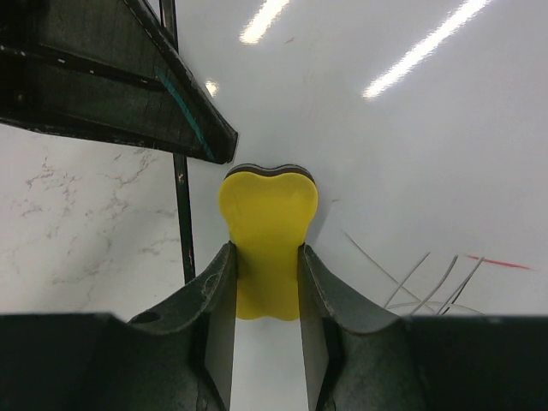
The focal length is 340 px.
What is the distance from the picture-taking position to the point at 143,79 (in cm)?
12.1

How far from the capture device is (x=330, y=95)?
13.3 centimetres

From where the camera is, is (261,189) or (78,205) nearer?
(261,189)

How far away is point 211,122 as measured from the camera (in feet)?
0.436

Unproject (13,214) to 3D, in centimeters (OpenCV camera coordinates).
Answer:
(-21.8, 0.7, 27.9)

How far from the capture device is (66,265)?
0.265 meters

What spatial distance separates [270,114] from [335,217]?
53mm

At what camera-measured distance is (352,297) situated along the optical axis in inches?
3.48

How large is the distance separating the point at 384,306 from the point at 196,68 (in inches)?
5.41

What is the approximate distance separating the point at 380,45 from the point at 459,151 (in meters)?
0.055

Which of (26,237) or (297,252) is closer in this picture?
(297,252)

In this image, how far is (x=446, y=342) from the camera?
3.3 cm

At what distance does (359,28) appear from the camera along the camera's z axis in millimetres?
125

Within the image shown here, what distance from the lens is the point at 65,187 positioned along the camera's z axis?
0.941ft

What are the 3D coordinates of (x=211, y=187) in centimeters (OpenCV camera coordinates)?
(-2.6, -0.8, 14.4)

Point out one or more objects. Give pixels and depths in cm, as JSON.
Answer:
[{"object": "red stroke", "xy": [509, 265], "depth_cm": 15.7}, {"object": "yellow eraser", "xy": [267, 218], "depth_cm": 13.3}]

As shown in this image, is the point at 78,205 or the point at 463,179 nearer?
the point at 463,179

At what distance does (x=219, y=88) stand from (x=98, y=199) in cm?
20.2
